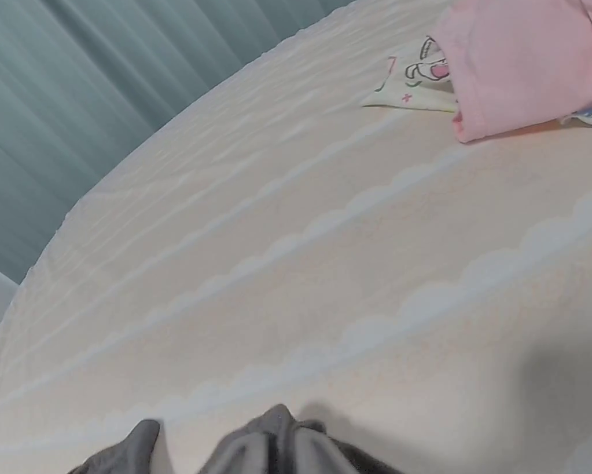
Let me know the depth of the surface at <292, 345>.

5.2 inches.

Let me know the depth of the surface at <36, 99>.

43.4 inches.

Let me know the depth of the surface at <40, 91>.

42.8 inches.

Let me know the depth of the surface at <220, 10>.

42.3 inches.

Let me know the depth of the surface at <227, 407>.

4.9 inches.

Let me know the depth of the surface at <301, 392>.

4.5 inches.

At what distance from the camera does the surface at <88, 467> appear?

4.6 inches.

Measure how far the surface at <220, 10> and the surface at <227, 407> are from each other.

55.7 inches.

